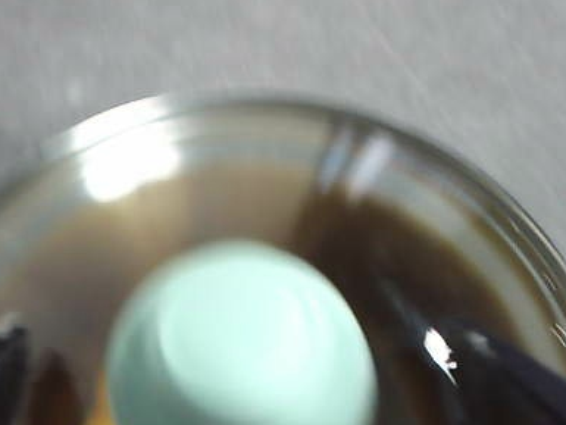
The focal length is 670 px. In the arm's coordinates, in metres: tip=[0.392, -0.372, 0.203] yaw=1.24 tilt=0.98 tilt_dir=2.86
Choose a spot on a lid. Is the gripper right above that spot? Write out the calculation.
Lid: pixel (197, 181)
Where the gripper would land: (244, 343)
Gap right in the image ≈ -0.014 m
Gap up in the image ≈ 0.060 m
Image right, in the arm's axes = (cos(yaw), sin(yaw)) = (cos(1.24), sin(1.24)) = (0.325, 0.946)
Image up, in the arm's axes = (-sin(yaw), cos(yaw)) = (-0.946, 0.325)
Move = gap right × image right + gap up × image up = -0.014 × (0.325, 0.946) + 0.060 × (-0.946, 0.325) = (-0.061, 0.006) m
New position = tip + move = (0.392, -0.372) + (-0.061, 0.006) = (0.331, -0.366) m
Length of the move = √((-0.061)² + 0.006²) = 0.061 m
Lined up (within 0.02 m)? 0.061 ≥ 0.02, so no
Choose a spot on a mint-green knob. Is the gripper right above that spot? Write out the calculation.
Mint-green knob: pixel (240, 366)
Where the gripper would land: (244, 343)
Gap right in the image ≈ 0.001 m
Gap up in the image ≈ -0.011 m
Image right, in the arm's axes = (cos(yaw), sin(yaw)) = (cos(1.24), sin(1.24)) = (0.325, 0.946)
Image up, in the arm's axes = (-sin(yaw), cos(yaw)) = (-0.946, 0.325)
Move = gap right × image right + gap up × image up = 0.001 × (0.325, 0.946) + (-0.011) × (-0.946, 0.325) = (0.011, -0.003) m
New position = tip + move = (0.392, -0.372) + (0.011, -0.003) = (0.403, -0.375) m
Length of the move = √(0.011² + (-0.003)²) = 0.011 m
Lined up (within 0.02 m)? 0.011 < 0.02, so yes
